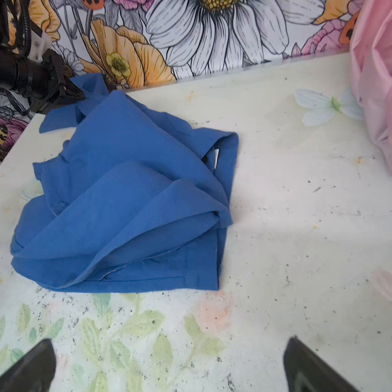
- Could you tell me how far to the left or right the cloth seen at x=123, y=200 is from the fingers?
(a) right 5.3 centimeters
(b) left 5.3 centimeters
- b
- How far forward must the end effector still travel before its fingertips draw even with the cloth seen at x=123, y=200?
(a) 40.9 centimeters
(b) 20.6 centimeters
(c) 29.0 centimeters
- b
